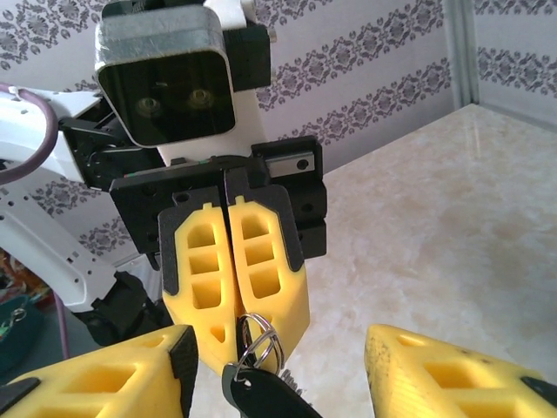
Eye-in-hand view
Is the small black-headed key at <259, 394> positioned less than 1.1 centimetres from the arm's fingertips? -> Nope
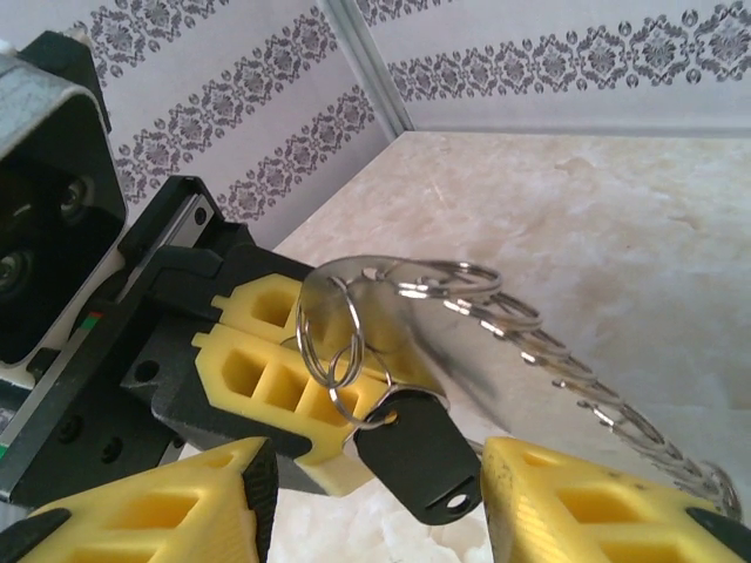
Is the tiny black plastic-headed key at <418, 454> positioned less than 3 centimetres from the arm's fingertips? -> Yep
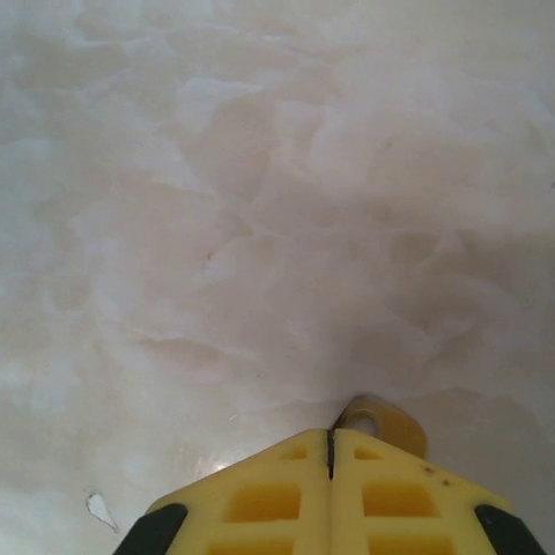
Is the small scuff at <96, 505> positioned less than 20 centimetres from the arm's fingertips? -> Yep
